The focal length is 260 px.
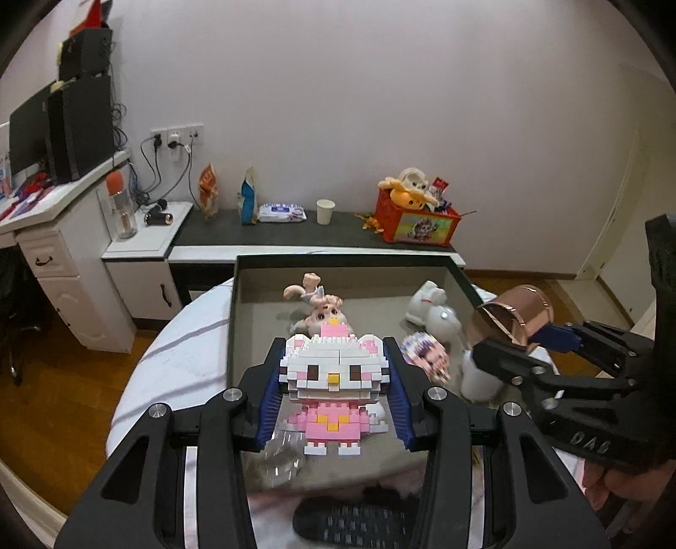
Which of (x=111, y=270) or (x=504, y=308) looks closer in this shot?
(x=504, y=308)

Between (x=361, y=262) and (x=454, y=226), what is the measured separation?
906 mm

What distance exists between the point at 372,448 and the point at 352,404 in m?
0.14

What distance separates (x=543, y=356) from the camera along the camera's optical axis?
287 mm

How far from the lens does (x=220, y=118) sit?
82.1 cm

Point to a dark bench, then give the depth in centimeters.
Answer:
(296,237), 97.4 centimeters

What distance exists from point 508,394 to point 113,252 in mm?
1137

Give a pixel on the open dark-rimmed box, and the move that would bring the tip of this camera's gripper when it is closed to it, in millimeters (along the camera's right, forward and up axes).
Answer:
[233,321], offset (-88, 89, -5)

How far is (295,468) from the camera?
169 millimetres

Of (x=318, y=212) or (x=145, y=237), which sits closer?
(x=145, y=237)

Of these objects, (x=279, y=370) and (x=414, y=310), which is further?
(x=414, y=310)

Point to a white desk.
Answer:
(55, 237)

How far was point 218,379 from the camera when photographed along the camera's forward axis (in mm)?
223

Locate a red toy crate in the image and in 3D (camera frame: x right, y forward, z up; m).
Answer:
(416, 220), at (0.344, 0.997, 0.231)

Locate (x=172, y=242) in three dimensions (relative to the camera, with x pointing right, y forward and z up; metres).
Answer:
(-0.585, 0.827, 0.129)

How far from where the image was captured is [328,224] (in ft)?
3.56

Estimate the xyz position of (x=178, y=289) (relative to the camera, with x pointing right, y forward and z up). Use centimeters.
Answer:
(-58.8, 87.8, -4.5)

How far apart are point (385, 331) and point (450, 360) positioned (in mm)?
88

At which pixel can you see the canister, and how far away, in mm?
[518, 319], 115 mm

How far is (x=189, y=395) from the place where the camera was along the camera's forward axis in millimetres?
202

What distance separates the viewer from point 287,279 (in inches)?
12.01

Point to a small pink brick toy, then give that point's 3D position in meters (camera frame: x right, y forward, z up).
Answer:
(425,355), at (0.096, 0.246, -0.080)

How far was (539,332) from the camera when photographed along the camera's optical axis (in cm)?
12.1
